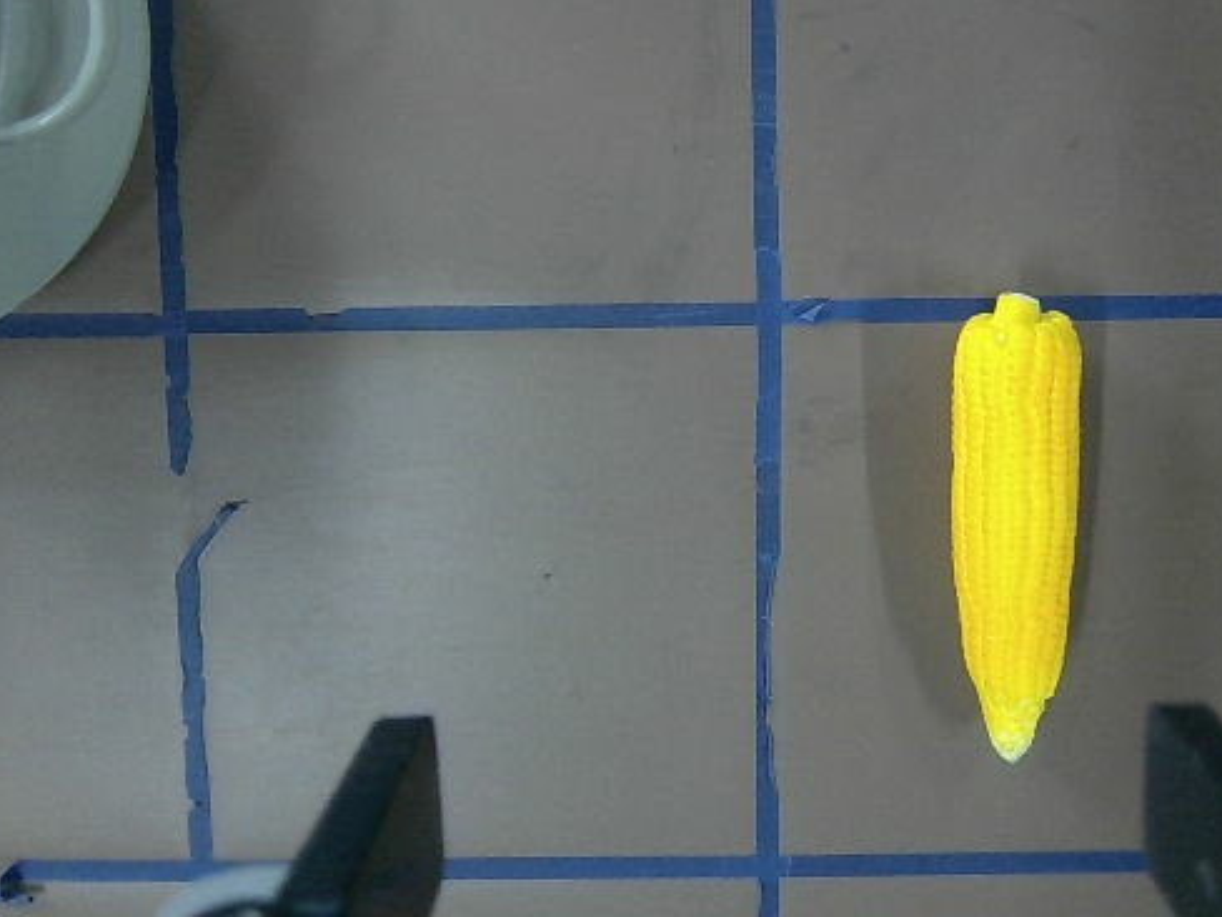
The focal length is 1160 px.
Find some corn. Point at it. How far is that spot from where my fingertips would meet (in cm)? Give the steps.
Where the fingertips would meet: at (785, 738), depth ≈ 16.0 cm
Corn: at (1020, 359), depth ≈ 43.0 cm
Forward = object depth - fingertip depth = 43.0 - 16.0 = 27.0 cm
Right of the fingertips ≈ 10.7 cm
Down from the fingertips ≈ -4.3 cm
Distance = √(forward² + right² + down²) = √(27.0² + 10.7² + (-4.3)²) = 29.4 cm
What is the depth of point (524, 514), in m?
0.48
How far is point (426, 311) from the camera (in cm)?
47.7
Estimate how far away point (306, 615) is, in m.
0.49
